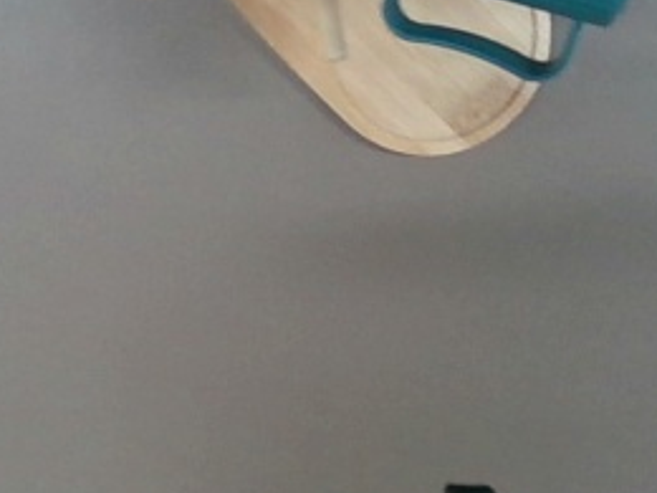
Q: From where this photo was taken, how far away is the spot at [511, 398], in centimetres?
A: 63.8 centimetres.
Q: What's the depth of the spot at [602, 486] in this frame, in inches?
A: 26.0 inches.
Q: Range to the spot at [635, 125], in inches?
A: 23.9 inches.
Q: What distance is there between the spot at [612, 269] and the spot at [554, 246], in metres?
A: 0.040 metres.
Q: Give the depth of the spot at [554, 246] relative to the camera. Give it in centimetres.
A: 61.9 centimetres.
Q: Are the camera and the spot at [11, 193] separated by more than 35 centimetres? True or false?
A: True.
